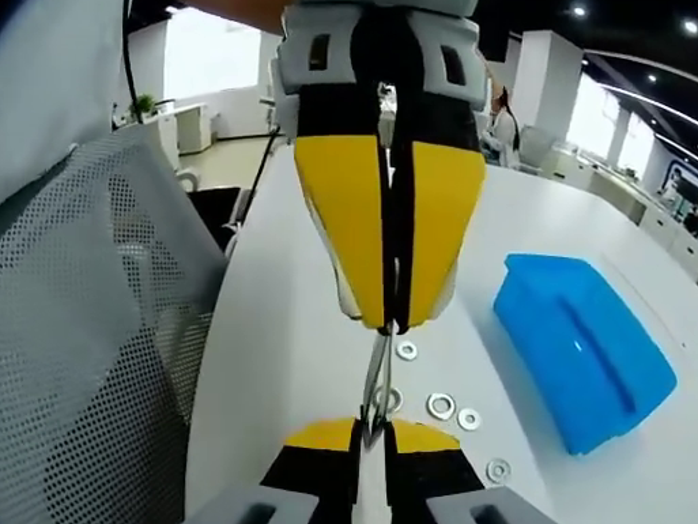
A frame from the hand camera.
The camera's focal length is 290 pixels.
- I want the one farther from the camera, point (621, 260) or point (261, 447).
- point (621, 260)
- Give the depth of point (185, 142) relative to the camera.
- 3290 mm
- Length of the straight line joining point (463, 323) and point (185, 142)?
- 4256 mm
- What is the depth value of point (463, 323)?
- 218 mm
